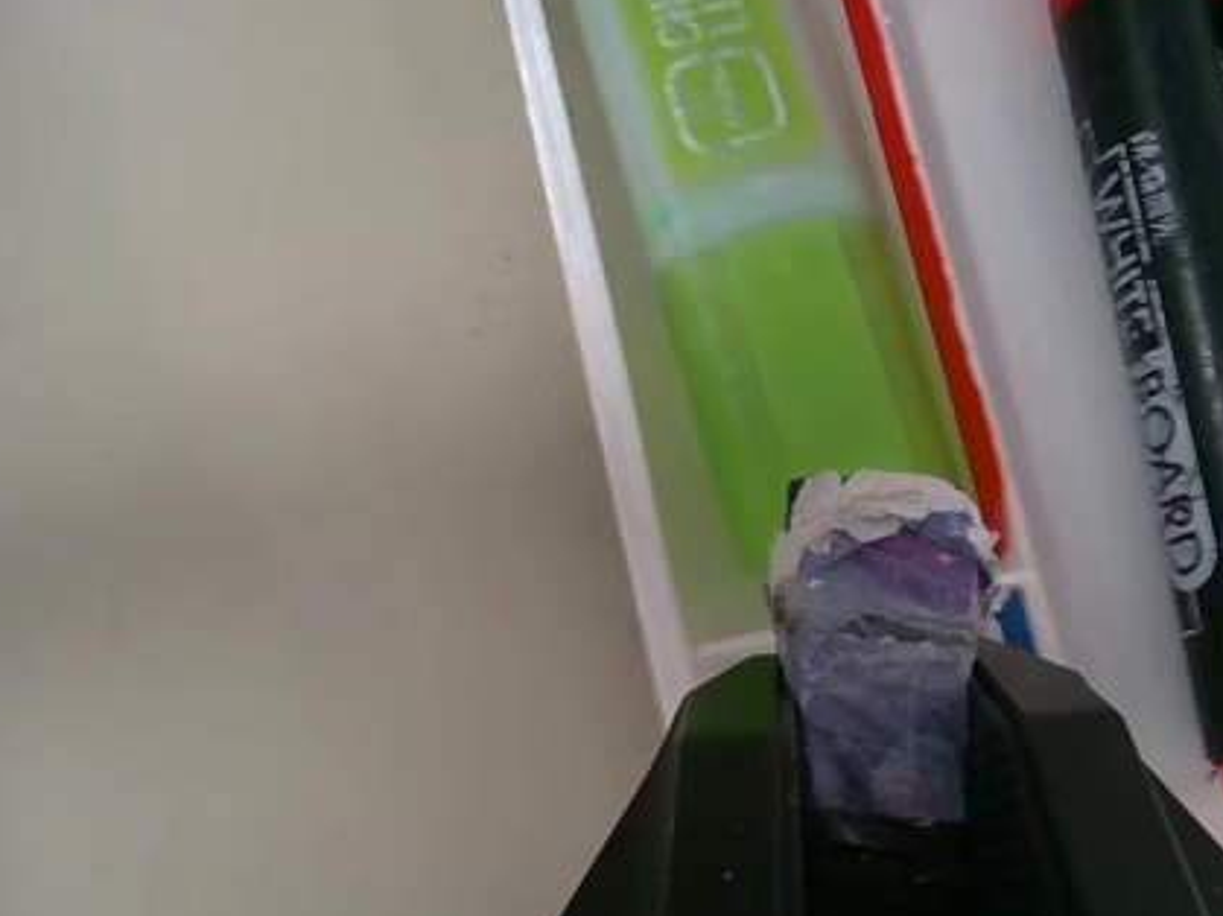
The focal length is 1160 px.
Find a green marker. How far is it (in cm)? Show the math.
Location: (795, 328)
Opposite edges: (643, 228), (849, 164)
Size in pixels = √((849 - 643)² + (228 - 164)²) = 216 px
Physical size ≈ 2.7 cm
Distance = focal length × physical size / size in pixels = 1160 × 2.7 / 216 = 14.5 cm
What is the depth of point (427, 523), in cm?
14.4
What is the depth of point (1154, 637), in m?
0.149
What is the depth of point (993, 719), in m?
0.078
